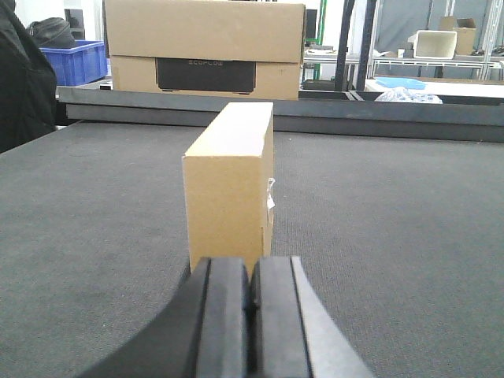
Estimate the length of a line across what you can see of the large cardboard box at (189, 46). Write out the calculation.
Physical size ≈ 45.7 cm
Edge pixels: (108, 43), (303, 52)
Size in the image = √((303 − 108)² + (52 − 43)²) = 195 px
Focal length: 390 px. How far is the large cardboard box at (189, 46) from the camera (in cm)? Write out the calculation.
Distance from the camera = focal length × physical size / size in the image = 390 × 45.7 / 195 = 91.4 cm
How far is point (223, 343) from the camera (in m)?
0.074
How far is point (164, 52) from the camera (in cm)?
92.3
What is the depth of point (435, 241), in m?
0.464
